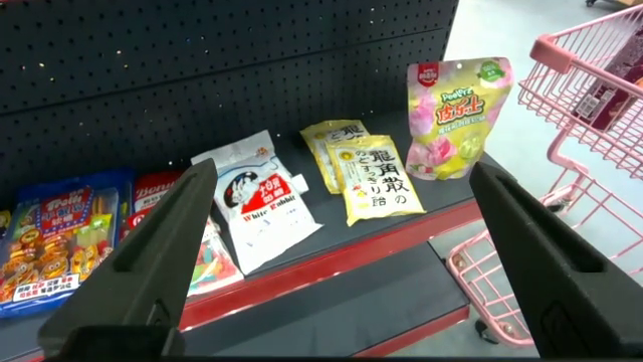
Prompt: How far away from the viewer does the green-and-pink pouch seen at (456, 115) sit?
Response: I'd say 52.8 centimeters.

Prompt: How broad is the green-and-pink pouch seen at (456, 115)?
Response: Close to 15.2 centimeters.

Prompt: Give me the depth of the white bag seen at (256, 196).
Response: Its depth is about 51.5 centimeters.

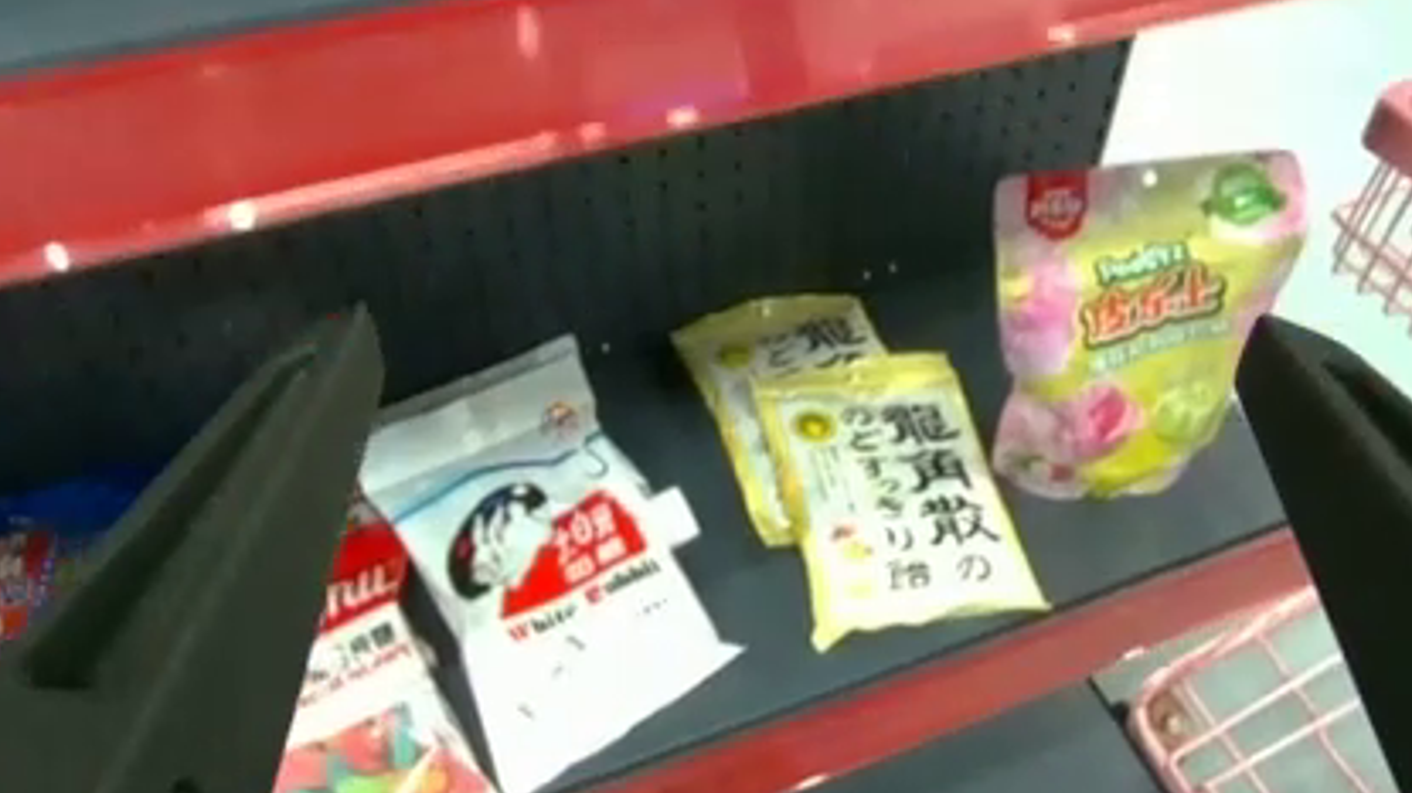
Prompt: How far away from the viewer does the snack bags seen at (906, 467) sit?
Response: I'd say 65.1 centimeters.

Prompt: How broad is the snack bags seen at (906, 467)?
Response: Close to 12.0 centimeters.

